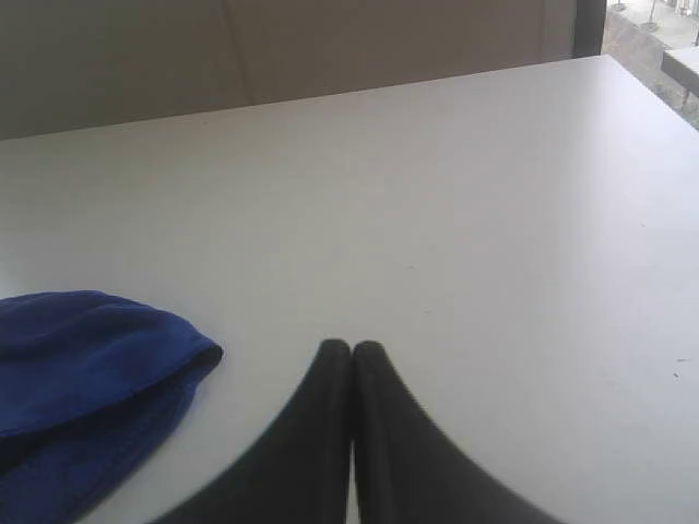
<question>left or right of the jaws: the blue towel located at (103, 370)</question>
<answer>left</answer>
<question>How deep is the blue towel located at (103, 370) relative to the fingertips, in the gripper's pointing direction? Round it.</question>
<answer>~18 cm</answer>
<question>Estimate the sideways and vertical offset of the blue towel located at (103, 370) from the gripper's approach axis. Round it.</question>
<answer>left: 15 cm, down: 12 cm</answer>
